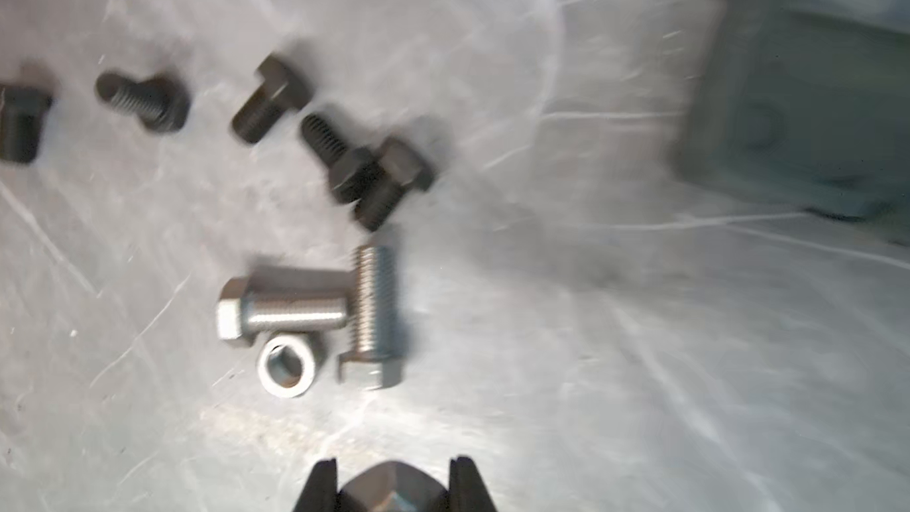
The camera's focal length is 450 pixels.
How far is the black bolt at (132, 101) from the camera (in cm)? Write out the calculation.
True size ≈ 3.5 cm
Endpoints: (99, 98), (190, 108)
Size in pixels = sqrt((190 - 99)^2 + (108 - 98)^2) = 92 px
Distance from the camera = focal length * true size / size in pixels = 450 * 3.5 / 92 = 17.1 cm
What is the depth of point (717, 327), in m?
0.160
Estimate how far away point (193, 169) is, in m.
0.200
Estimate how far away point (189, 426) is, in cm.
20.3
